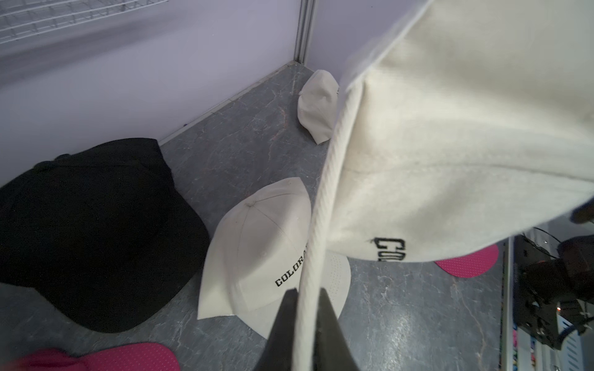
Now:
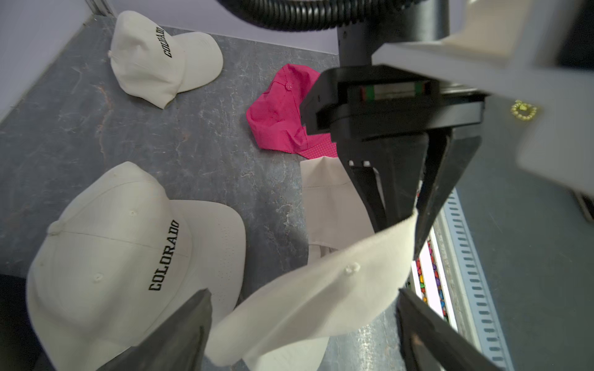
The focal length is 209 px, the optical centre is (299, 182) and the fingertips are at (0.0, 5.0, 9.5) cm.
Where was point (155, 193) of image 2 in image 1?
[309, 211]
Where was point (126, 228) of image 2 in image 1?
[291, 227]
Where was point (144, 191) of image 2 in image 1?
[306, 207]
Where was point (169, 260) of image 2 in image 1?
[297, 268]
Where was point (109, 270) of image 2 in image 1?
[273, 253]
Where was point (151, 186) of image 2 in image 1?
[308, 204]
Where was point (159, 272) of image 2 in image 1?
[288, 274]
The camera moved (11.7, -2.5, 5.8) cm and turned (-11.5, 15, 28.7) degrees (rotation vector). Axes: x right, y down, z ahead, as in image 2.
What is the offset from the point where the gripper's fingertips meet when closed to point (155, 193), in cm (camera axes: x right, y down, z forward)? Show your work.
Same point in image 1: (309, 211)
Lens distortion: small
Corrected for the turn = (309, 211) rotated by (11.5, -15, -28.7) degrees = (258, 176)
Disparity in x = 258 − 155 = 103 px
Pixels from centre = 258 − 299 = -41 px
Depth = (focal length × move right − pixels from centre × move ahead) / disparity = (209 × 11.7 − (-41) × 5.8) / 103 = (2445.3 − (-237.8)) / 103 = 2683.1 / 103 = 26.0 cm
Right of the camera = (x − centre x) × depth / focal length = (155 − 299) × 26.0 / 209 = -17.9 cm
Down from the camera = (y − centre y) × depth / focal length = (193 − 182) × 26.0 / 209 = 1.4 cm
Offset = (right, down, depth) − fingertips = (-17.9, 1.4, 26.0) − (0.0, 5.0, 9.5) = (-17.9, -3.6, 16.5) cm
Between the fingers? no
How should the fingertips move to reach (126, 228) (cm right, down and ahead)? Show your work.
Same point in image 1: (291, 227)
Lens distortion: small
Corrected for the turn = (291, 227) rotated by (11.5, -15, -28.7) degrees = (250, 199)
Disparity in x = 250 − 126 = 124 px
Pixels from centre = 250 − 299 = -49 px
Depth = (focal length × move right − pixels from centre × move ahead) / disparity = (209 × 11.7 − (-49) × 5.8) / 124 = (2445.3 − (-284.2)) / 124 = 2729.5 / 124 = 22.0 cm
Right of the camera ≈ -18.3 cm
Down from the camera ≈ 4.5 cm
Offset = (right, down, depth) − fingertips = (-18.3, 4.5, 22.0) − (0.0, 5.0, 9.5) = (-18.3, -0.5, 12.5) cm
Between the fingers? no
